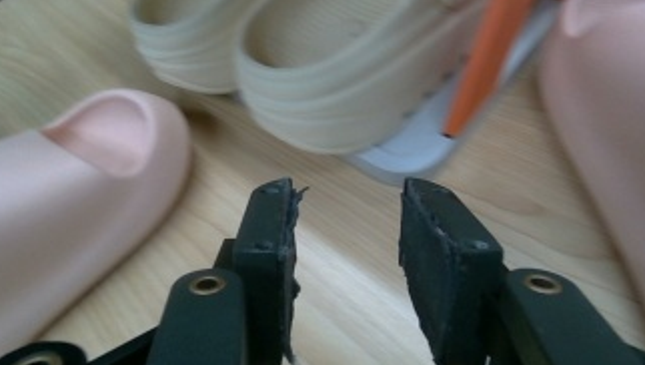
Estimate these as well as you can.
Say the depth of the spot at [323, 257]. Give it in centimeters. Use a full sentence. Relative to the camera, the spot at [323, 257] sits at a depth of 20.5 centimeters.
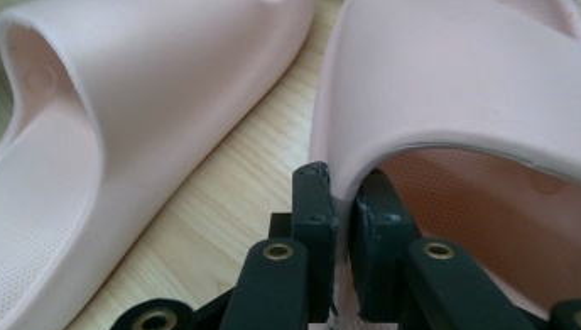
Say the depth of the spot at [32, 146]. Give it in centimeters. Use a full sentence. Relative to the camera, the spot at [32, 146] sits at a depth of 18.8 centimeters.
